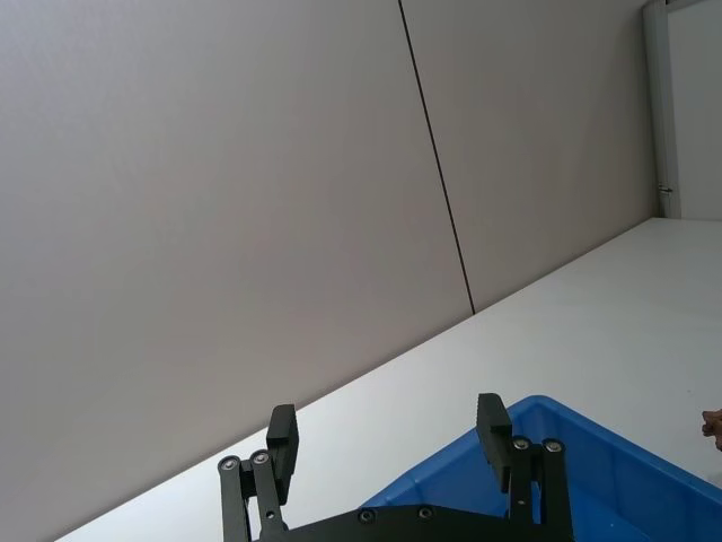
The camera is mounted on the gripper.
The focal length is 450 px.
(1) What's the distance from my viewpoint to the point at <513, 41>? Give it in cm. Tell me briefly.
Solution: In camera coordinates, the point at <513, 41> has a depth of 60.3cm.
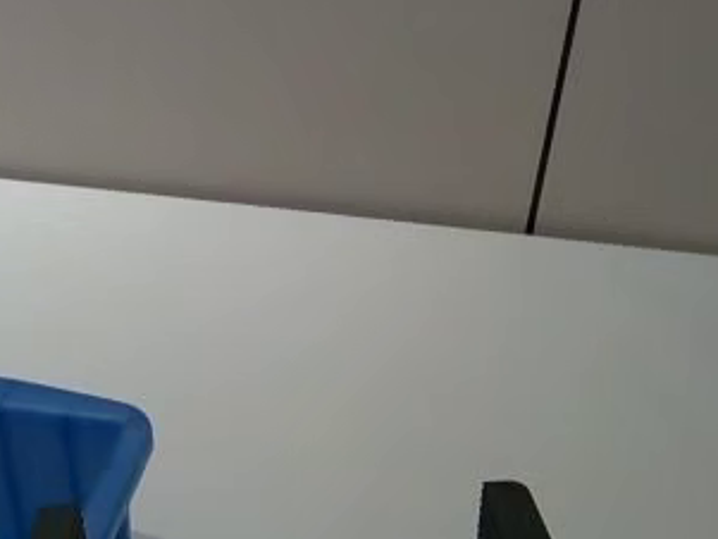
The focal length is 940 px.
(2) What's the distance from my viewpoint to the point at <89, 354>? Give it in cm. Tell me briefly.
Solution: In camera coordinates, the point at <89, 354> has a depth of 42.7cm.
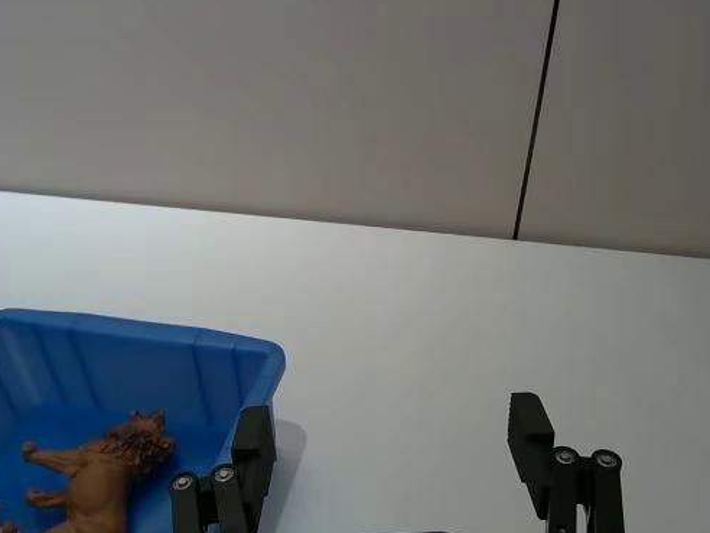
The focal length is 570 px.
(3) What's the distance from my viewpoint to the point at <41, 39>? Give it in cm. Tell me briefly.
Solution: In camera coordinates, the point at <41, 39> has a depth of 51.0cm.
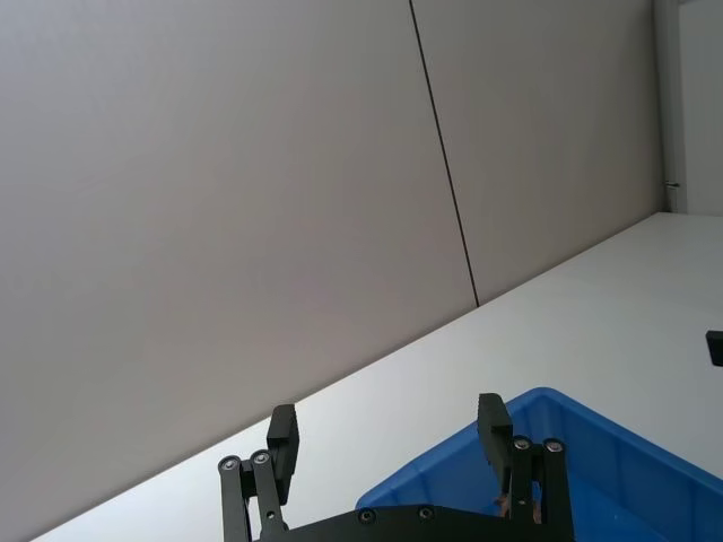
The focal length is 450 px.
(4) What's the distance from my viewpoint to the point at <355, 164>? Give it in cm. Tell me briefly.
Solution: In camera coordinates, the point at <355, 164> has a depth of 53.2cm.
